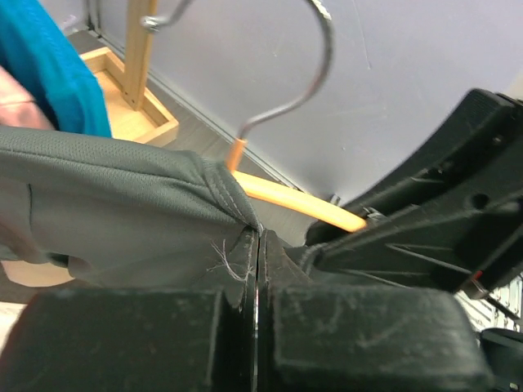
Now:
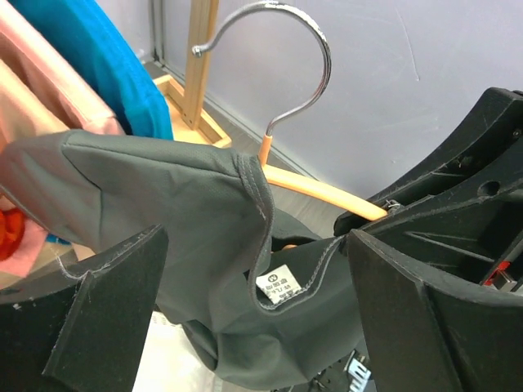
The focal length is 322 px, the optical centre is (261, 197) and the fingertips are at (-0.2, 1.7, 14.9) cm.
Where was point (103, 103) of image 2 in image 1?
[16, 83]
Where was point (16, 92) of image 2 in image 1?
out of view
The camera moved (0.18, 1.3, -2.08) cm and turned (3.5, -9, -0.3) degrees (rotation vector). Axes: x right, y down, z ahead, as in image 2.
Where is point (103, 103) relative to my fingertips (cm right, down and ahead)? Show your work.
In image 1: (16, 83)
Lens distortion: small, but the point shifts too little to triangulate reliably
Estimated depth ≈ 24.3 cm
Right of the camera ≈ -12.1 cm
Down from the camera ≈ -7.2 cm
Offset = (right, down, depth) - fingertips = (-12.1, -7.2, 24.3) - (-0.2, 1.7, 14.9) = (-11.9, -8.9, 9.4) cm
Would closing now pinch that exact spot? no
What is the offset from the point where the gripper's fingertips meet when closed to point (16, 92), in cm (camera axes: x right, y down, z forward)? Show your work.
In image 1: out of view, so can't triangulate
Estimated depth ≈ 21.0 cm
Right of the camera ≈ -16.2 cm
Down from the camera ≈ -7.0 cm
Offset = (right, down, depth) - fingertips = (-16.2, -7.0, 21.0) - (-0.2, 1.7, 14.9) = (-16.0, -8.7, 6.1) cm
Would closing now pinch that exact spot? no
